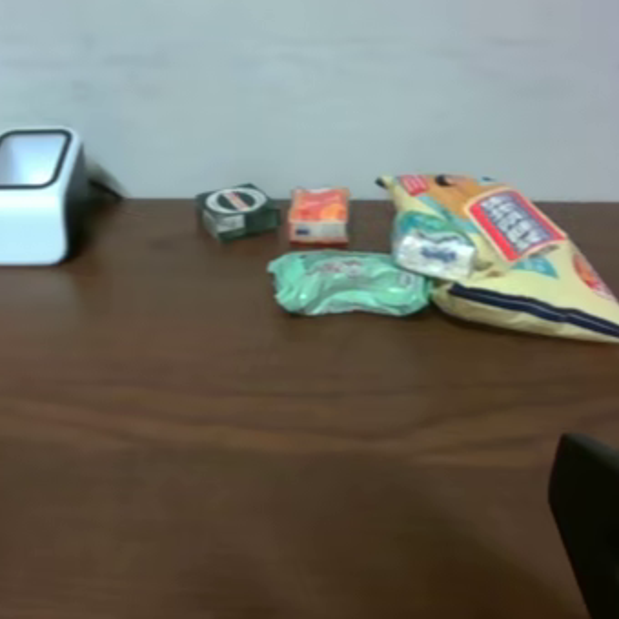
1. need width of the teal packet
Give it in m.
0.040 m or so.
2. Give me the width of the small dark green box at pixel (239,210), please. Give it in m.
That'd be about 0.063 m.
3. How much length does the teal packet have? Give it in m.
Estimated 0.104 m.
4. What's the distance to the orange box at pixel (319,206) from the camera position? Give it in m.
Roughly 0.506 m.
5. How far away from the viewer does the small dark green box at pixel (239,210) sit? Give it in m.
Maybe 0.521 m.
